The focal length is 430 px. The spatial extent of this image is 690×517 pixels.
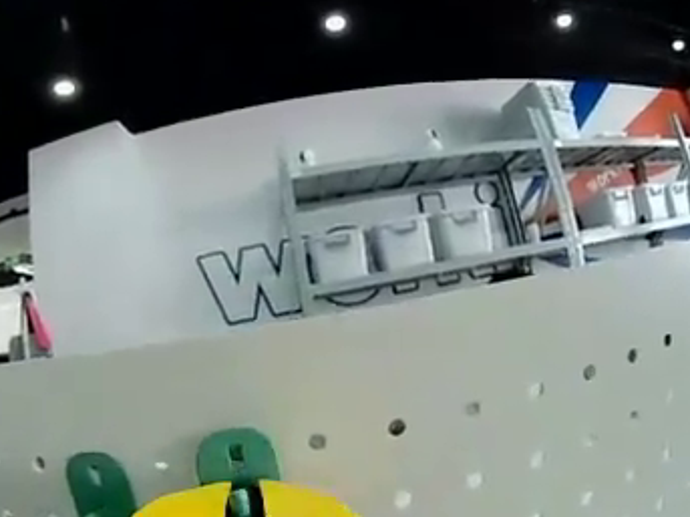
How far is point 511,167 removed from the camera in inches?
105.66

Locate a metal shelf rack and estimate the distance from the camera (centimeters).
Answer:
(501, 222), 277.3 centimeters

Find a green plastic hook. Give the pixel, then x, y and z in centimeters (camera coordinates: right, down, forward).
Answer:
(238,459), at (-3.1, 6.3, 11.9)

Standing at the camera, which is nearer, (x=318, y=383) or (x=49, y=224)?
(x=318, y=383)

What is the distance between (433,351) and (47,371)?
13.2 cm

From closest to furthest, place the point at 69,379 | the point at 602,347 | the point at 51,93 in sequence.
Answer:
1. the point at 69,379
2. the point at 602,347
3. the point at 51,93

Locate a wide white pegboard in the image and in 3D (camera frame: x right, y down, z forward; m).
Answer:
(542, 453), at (0.076, 0.068, 0.132)

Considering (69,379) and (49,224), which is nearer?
(69,379)

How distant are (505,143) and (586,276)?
2.40 meters

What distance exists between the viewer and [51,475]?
11.1 centimetres

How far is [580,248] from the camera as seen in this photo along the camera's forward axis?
6.789ft

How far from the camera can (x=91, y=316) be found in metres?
2.18

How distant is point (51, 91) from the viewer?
6.842 feet

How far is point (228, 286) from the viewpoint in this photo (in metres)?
2.47

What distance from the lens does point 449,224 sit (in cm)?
206.3

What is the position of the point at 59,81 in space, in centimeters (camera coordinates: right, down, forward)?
(-156.8, -107.6, 188.9)

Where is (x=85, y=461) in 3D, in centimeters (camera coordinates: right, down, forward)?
(-8.6, 7.0, 11.3)

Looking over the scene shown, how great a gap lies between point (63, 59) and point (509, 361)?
107.98 inches

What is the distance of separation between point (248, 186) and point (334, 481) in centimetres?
256.2

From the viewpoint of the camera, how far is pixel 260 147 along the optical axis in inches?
102.83
